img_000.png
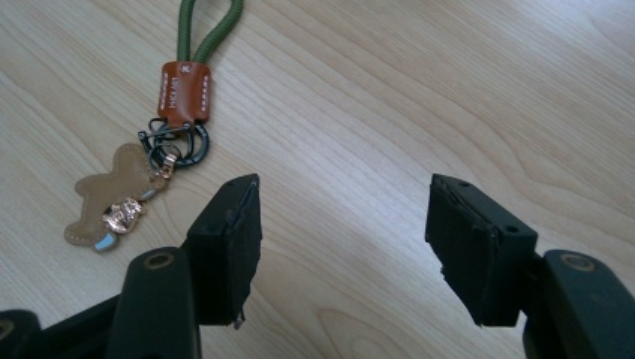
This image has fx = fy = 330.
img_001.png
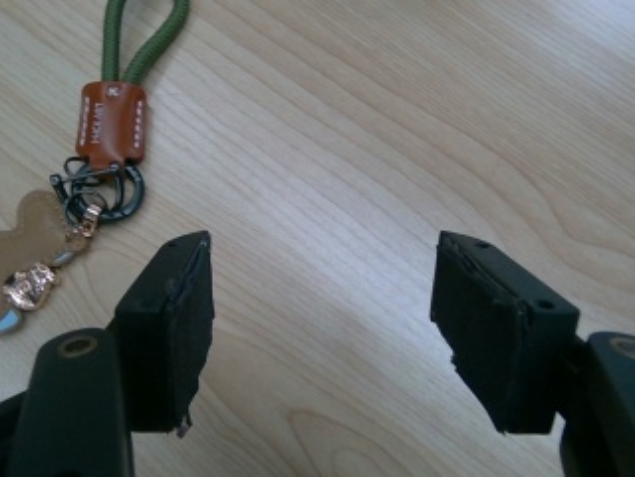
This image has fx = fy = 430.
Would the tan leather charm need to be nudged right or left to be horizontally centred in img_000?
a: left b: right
b
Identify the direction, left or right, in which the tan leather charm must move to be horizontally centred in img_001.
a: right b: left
a
